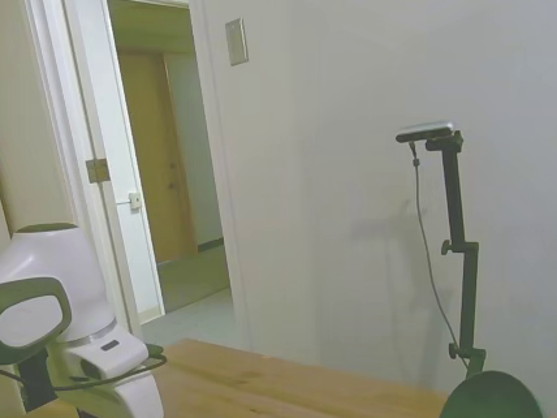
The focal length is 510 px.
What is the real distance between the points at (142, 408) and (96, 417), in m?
0.15
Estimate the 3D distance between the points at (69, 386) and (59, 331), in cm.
15.8
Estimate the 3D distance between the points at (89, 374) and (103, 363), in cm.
3.0
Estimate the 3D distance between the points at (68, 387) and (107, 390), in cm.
9.7
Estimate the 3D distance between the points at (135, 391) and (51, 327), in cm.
12.1
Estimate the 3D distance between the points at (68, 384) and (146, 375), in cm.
14.7
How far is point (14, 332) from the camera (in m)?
0.52
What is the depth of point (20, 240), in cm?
56.4
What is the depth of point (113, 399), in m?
0.62
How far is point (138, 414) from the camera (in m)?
0.59
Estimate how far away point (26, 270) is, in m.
0.54
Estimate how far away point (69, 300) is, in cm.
56.7
